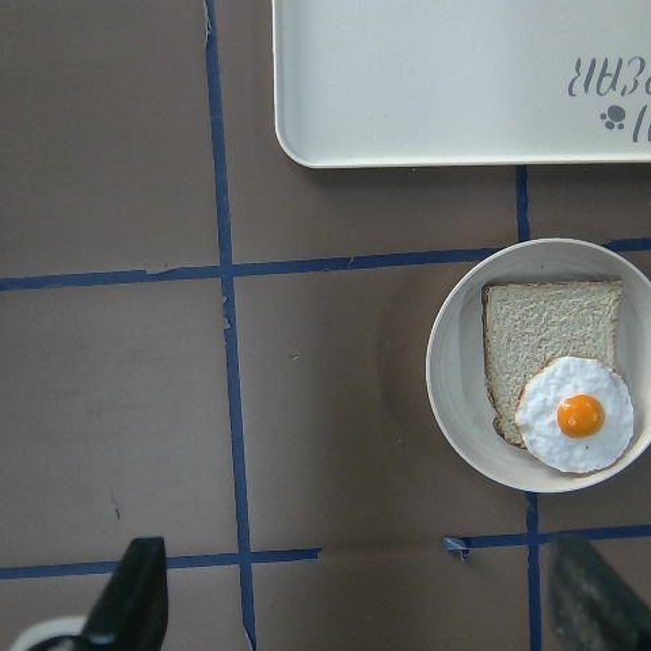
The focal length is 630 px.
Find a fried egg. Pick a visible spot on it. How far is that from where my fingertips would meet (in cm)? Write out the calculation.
Where the fingertips would meet: pixel (352, 553), depth: about 16.0 cm
Fried egg: pixel (575, 412), depth: about 48.4 cm
Forward = object depth - fingertip depth = 48.4 - 16.0 = 32.4 cm
Right of the fingertips: about 19.7 cm
Down from the fingertips: about 0.8 cm
Distance = sqrt(forward^2 + right^2 + down^2) = sqrt(32.4^2 + 19.7^2 + 0.8^2) = 37.9 cm
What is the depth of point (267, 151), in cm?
50.3
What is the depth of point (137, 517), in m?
0.522
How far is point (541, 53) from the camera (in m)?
0.499
